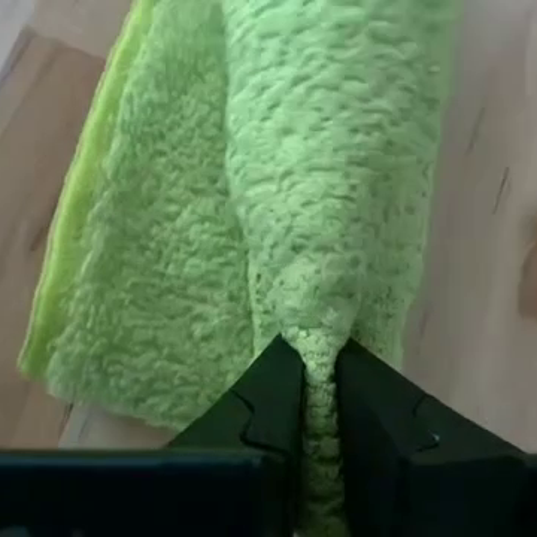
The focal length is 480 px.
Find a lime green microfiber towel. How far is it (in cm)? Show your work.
Pixel: (237, 230)
Edges: (64, 189), (420, 275)
Apparent size = sqrt((420 - 64)**2 + (275 - 189)**2) = 366 px
True size ~ 7.9 cm
Distance from the camera = focal length * true size / apparent size = 480 * 7.9 / 366 = 10.4 cm
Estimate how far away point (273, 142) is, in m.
0.098
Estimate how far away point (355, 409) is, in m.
0.076
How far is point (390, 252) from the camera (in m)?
0.100
